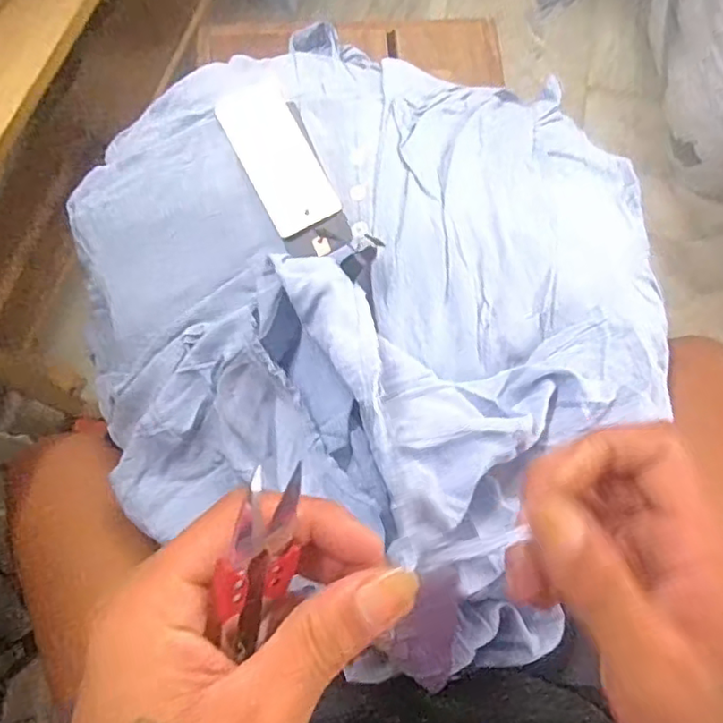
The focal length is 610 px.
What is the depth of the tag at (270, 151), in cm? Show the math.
Edge pixels: (242, 90), (314, 226)
Actual size ≈ 10.8 cm
Apparent size = √((314 − 242)² + (226 − 90)²) = 154 px
Distance from the camera = focal length × actual size ÷ apparent size = 610 × 10.8 ÷ 154 = 42.8 cm
